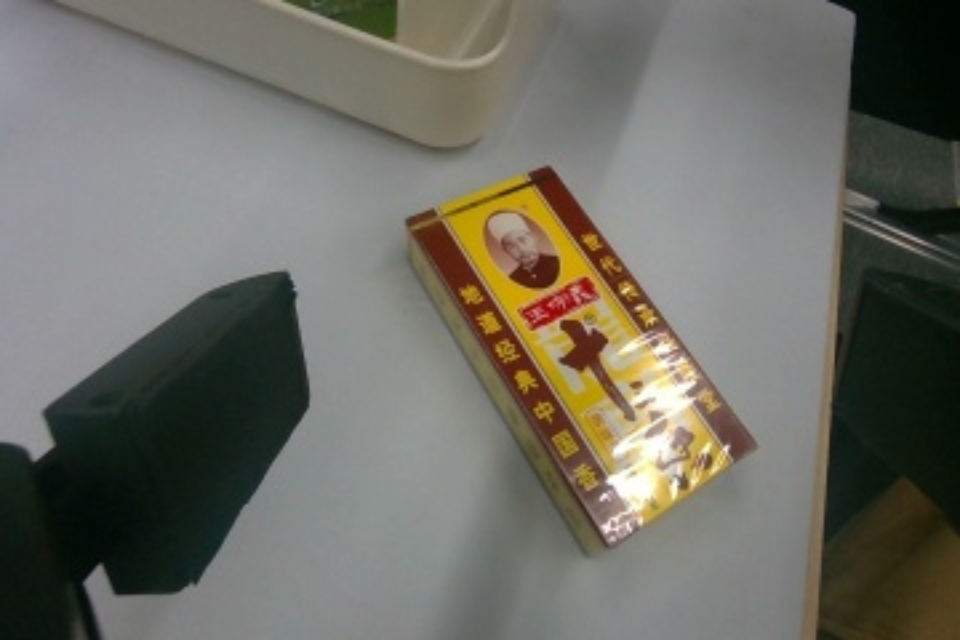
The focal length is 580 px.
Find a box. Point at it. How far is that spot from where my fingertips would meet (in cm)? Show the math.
Where the fingertips would meet: at (559, 295), depth: about 10.8 cm
Box: at (622, 420), depth: about 17.2 cm
Ahead = object depth - fingertip depth = 17.2 - 10.8 = 6.4 cm
Right of the fingertips: about 2.2 cm
Down from the fingertips: about 3.4 cm
Total distance = sqrt(ahead^2 + right^2 + down^2) = sqrt(6.4^2 + 2.2^2 + 3.4^2) = 7.6 cm
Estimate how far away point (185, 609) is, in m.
0.15
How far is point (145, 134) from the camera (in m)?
0.21
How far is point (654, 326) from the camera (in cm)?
18.9
